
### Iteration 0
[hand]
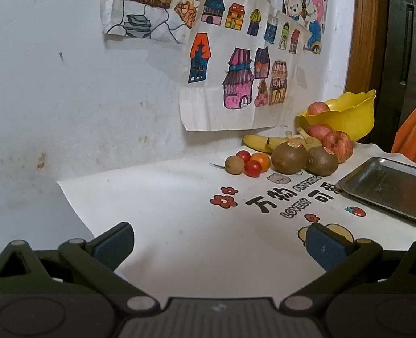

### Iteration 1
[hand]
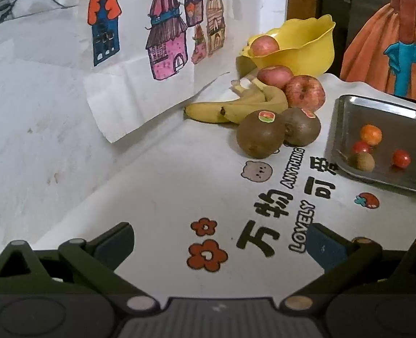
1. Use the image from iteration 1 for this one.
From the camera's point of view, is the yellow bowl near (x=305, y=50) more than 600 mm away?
nope
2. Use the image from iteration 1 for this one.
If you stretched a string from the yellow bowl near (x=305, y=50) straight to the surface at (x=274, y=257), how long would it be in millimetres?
About 380 mm apart.
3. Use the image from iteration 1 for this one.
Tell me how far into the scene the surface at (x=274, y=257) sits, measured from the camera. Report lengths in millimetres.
Maybe 194 mm.
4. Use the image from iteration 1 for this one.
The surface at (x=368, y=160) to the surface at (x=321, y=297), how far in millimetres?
approx 267 mm
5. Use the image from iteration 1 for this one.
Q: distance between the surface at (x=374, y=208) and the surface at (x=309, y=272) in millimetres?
~113 mm
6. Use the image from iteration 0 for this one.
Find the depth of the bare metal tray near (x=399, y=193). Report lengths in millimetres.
377 mm or so.
